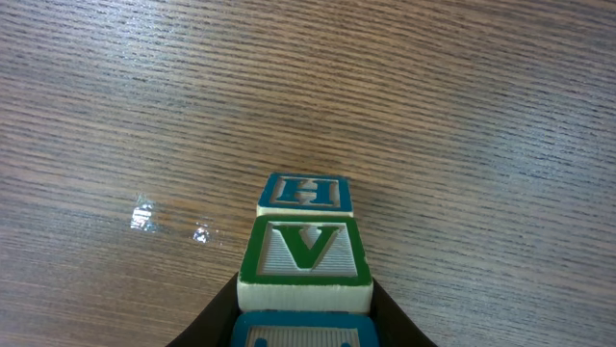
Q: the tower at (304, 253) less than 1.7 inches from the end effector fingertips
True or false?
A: true
